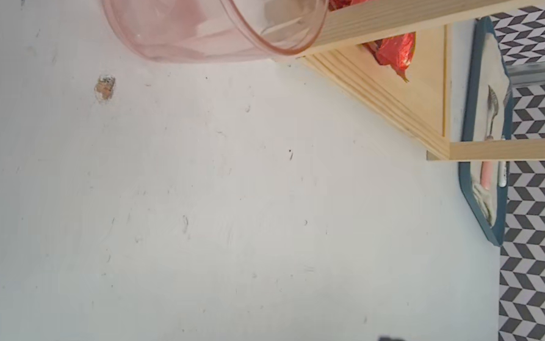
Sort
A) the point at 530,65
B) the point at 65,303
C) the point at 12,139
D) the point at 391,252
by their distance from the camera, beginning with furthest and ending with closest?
the point at 530,65 → the point at 391,252 → the point at 65,303 → the point at 12,139

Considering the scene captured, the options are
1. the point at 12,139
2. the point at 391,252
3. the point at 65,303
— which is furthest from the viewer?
the point at 391,252

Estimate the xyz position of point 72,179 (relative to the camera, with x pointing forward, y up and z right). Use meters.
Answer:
(0.166, -0.004, -0.085)

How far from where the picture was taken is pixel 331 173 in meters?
0.342

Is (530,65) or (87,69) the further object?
(530,65)

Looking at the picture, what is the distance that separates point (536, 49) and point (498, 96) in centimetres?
18.7

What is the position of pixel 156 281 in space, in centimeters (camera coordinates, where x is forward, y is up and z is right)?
(20.4, -5.1, -5.8)

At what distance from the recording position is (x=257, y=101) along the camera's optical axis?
0.266 metres

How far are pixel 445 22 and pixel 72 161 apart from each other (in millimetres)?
189

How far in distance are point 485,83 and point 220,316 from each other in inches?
22.97

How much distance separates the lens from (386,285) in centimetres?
42.0

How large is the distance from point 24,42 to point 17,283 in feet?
0.289

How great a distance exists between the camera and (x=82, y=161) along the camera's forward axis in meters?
0.170

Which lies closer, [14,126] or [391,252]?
[14,126]

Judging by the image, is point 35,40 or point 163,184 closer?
point 35,40

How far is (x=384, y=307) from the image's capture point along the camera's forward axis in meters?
0.419

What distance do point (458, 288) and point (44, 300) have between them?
1.829 feet

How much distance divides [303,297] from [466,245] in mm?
407

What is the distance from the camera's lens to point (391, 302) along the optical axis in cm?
43.2

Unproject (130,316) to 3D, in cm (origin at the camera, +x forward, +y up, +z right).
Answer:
(19.2, -6.3, -6.7)

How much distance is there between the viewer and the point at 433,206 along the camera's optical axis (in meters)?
0.529

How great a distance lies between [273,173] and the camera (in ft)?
0.919

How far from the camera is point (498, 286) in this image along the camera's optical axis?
0.776 meters
